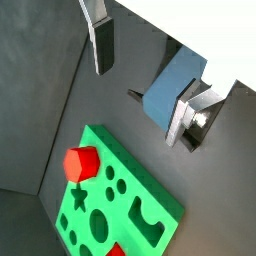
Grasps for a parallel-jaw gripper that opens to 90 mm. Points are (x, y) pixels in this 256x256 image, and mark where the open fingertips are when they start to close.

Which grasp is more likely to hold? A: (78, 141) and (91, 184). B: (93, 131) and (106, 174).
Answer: A

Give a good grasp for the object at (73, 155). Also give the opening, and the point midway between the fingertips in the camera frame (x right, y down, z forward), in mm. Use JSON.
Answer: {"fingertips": [[81, 139], [87, 186]], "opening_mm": 72, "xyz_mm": [-81, 51, 316]}

